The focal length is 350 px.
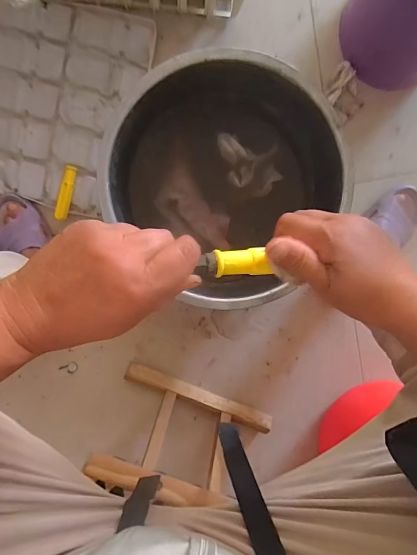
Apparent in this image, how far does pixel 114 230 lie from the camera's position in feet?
0.73

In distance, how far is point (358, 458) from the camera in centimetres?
33.4

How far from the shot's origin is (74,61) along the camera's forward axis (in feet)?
2.05

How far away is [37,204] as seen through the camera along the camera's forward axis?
0.65m

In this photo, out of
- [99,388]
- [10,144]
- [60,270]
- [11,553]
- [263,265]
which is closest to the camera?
[60,270]

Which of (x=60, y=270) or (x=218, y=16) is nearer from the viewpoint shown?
(x=60, y=270)

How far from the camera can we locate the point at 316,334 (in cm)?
70.1

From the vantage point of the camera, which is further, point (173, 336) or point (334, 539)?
point (173, 336)

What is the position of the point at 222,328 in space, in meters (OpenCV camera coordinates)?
(0.028, 0.102, 0.700)

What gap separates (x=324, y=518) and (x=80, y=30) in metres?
0.80

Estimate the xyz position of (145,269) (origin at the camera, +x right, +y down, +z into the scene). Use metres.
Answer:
(-0.038, -0.005, 0.210)

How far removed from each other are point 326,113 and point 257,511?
0.53m

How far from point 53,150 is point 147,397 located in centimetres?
49.1

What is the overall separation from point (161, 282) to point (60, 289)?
0.06 m

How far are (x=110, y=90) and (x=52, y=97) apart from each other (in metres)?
0.10

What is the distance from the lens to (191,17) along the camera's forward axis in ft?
2.11

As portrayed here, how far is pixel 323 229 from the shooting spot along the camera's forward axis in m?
0.25

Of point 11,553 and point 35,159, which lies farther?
point 35,159

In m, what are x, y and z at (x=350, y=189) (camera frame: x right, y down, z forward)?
(0.221, -0.137, 0.547)

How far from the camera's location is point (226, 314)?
697 mm

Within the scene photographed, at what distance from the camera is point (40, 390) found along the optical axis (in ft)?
2.30

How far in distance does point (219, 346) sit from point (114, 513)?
0.40 meters

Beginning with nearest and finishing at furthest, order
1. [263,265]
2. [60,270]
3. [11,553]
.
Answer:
[60,270], [263,265], [11,553]
